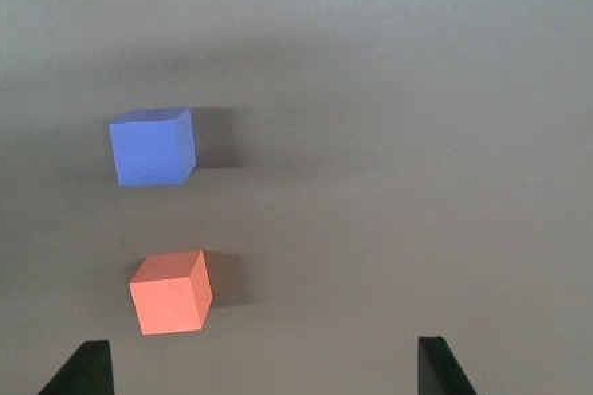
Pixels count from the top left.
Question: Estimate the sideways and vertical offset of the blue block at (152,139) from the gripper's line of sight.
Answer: left by 4.7 inches, up by 1.6 inches

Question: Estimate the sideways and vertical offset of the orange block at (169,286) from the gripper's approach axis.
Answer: left by 4.5 inches, down by 4.3 inches

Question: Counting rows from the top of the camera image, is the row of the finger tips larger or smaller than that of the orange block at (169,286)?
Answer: larger

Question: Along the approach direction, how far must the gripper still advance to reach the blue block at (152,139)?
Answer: 12.2 inches

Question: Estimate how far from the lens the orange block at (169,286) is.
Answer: 20.2 inches

